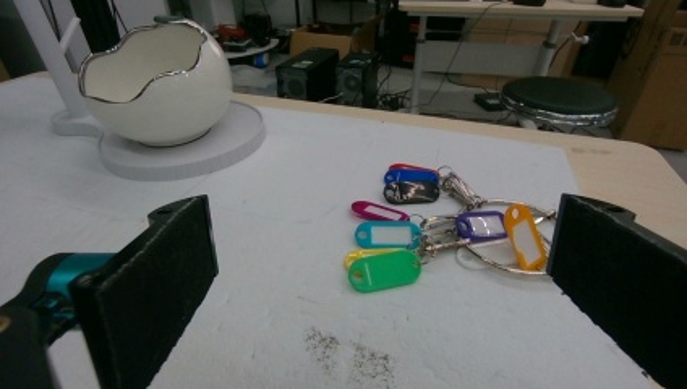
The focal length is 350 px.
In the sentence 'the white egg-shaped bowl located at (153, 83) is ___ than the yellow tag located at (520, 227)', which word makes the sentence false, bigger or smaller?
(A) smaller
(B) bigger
A
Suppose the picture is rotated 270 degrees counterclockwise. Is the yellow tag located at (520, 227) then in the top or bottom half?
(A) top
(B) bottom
B
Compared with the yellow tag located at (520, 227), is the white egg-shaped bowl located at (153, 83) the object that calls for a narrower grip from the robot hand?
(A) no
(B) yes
A
